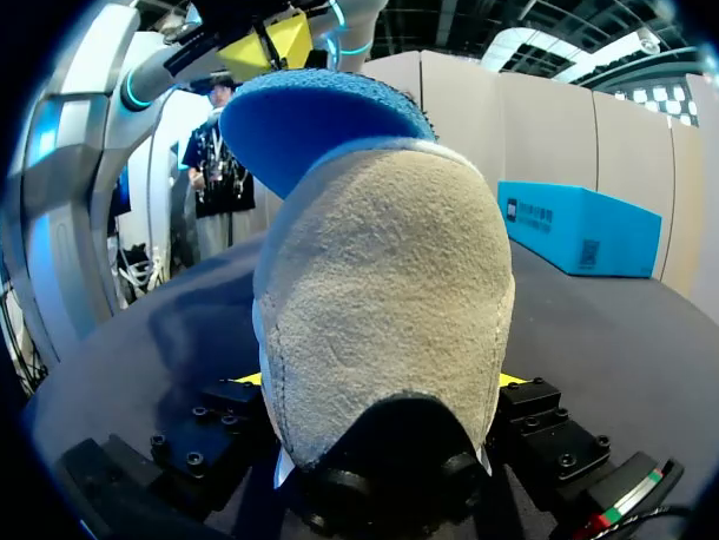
How far away does the spot at pixel (291, 245) sit from the point where this was shot, in centimetres?
=> As far as I can tell, the spot at pixel (291, 245) is 6 centimeters from the camera.
How distant is the spot at pixel (530, 283) from the spot at pixel (182, 203), in centimetres?
=> A straight line from the spot at pixel (182, 203) to the spot at pixel (530, 283) would be 295 centimeters long.
So how far away from us is the spot at pixel (252, 396) in this picture, in centimetres?
=> The spot at pixel (252, 396) is at a depth of 7 centimeters.
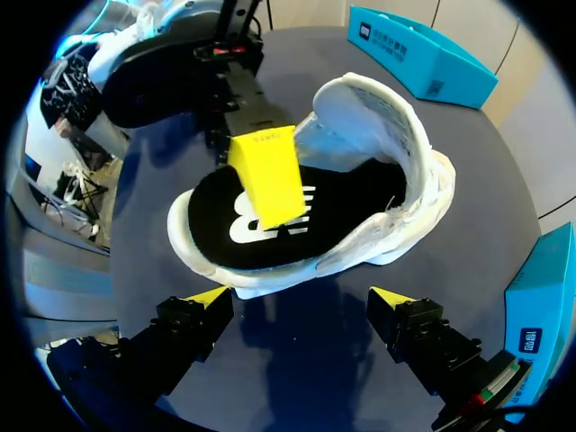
How far away does the spot at pixel (277, 147) sit from the point where this was shot, in centimetres?
=> As far as I can tell, the spot at pixel (277, 147) is 7 centimeters from the camera.
How distant is the spot at pixel (383, 75) from the spot at pixel (249, 365), in centimetres?
=> A straight line from the spot at pixel (249, 365) to the spot at pixel (383, 75) would be 57 centimeters long.
So how far away from us is the spot at pixel (333, 379) in this picture, in centimetres?
=> The spot at pixel (333, 379) is at a depth of 15 centimeters.
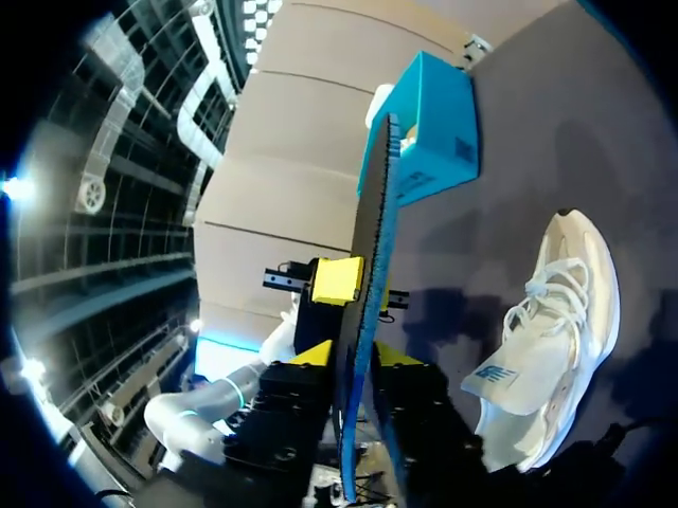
How far away does the spot at pixel (274, 103) sit from the point where this was shot, in centimetres?
=> As far as I can tell, the spot at pixel (274, 103) is 143 centimeters from the camera.
How distant is the spot at pixel (274, 103) from the spot at pixel (485, 164), in centimetres?
=> A straight line from the spot at pixel (485, 164) to the spot at pixel (274, 103) would be 182 centimeters long.
So how far away from us is the spot at pixel (327, 229) in this picture, in centimetres?
=> The spot at pixel (327, 229) is at a depth of 166 centimeters.
